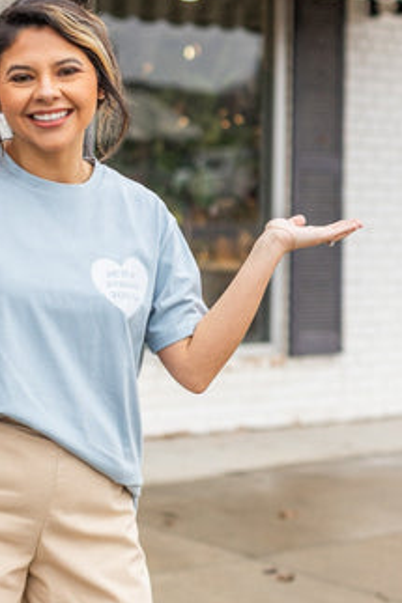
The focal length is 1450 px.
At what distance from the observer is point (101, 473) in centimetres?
236

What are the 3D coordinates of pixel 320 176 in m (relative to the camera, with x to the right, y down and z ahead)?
(0.73, -0.76, 8.81)

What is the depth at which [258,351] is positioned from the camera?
8.72 m

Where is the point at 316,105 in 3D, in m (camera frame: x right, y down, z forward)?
(0.70, -1.19, 8.77)

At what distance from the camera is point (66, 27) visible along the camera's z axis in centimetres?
237

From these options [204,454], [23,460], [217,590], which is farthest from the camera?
[204,454]

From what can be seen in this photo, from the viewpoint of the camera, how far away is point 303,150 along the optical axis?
872 centimetres

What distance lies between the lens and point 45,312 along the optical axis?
229 centimetres

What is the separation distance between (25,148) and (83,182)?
123 millimetres

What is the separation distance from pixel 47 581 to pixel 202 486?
4.66m

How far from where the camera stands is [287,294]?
29.0 feet

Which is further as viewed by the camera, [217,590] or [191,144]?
[191,144]

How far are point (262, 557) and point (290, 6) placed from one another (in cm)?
416

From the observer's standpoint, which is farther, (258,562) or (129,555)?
(258,562)

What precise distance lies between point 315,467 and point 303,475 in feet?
0.78

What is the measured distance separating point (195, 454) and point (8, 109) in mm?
5555

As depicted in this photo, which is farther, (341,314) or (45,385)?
(341,314)

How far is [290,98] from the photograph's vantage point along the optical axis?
876 centimetres

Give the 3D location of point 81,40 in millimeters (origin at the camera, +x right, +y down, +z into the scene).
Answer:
(-197, -431, 2378)

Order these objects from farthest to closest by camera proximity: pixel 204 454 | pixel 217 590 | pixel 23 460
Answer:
pixel 204 454 > pixel 217 590 > pixel 23 460

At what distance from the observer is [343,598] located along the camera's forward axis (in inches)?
201

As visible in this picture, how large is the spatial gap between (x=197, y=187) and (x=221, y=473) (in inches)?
75.5

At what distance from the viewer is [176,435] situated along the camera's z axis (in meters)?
8.25
